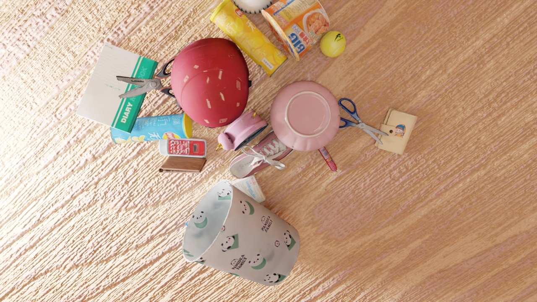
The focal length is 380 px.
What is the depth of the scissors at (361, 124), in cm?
105.4
